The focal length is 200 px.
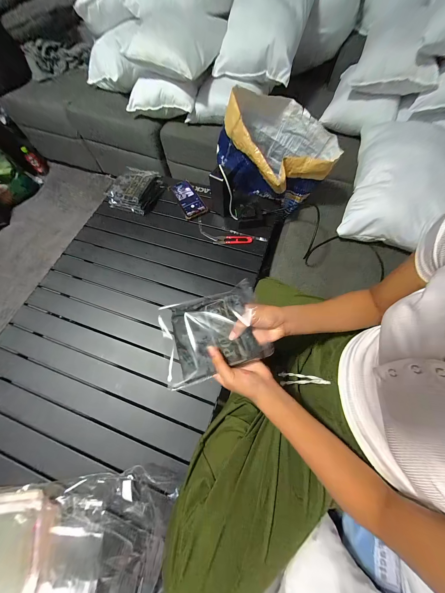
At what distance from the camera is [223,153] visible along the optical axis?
2.044ft

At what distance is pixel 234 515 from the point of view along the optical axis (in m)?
0.301

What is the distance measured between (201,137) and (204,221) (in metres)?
0.619

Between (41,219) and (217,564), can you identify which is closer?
(217,564)

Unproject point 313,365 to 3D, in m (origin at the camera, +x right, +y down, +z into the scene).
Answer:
(0.188, 0.142, 0.412)

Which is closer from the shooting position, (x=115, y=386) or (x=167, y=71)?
(x=115, y=386)

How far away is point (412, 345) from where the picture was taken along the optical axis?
0.711 feet

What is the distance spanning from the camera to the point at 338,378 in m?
0.343

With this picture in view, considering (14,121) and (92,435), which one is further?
(14,121)

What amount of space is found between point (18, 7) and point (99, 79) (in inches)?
19.17

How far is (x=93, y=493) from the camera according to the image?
0.377 metres

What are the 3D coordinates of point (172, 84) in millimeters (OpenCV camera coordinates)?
(-199, -845, 795)

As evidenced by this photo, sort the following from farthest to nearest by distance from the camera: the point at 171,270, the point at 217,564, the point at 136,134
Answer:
the point at 136,134 > the point at 171,270 > the point at 217,564

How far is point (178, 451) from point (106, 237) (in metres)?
0.630

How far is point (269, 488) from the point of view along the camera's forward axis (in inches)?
12.96

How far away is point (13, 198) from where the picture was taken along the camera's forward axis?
1279 millimetres

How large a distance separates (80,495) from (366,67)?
151.7 cm

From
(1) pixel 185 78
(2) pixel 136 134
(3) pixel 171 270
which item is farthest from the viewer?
(2) pixel 136 134

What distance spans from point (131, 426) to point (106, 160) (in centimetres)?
148.8

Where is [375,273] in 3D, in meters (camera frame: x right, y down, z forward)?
(0.460, -0.070, 0.601)

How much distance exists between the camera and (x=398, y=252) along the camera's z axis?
59.0cm

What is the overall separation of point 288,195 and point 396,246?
35.7 centimetres

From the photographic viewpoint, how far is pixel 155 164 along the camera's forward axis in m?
1.120
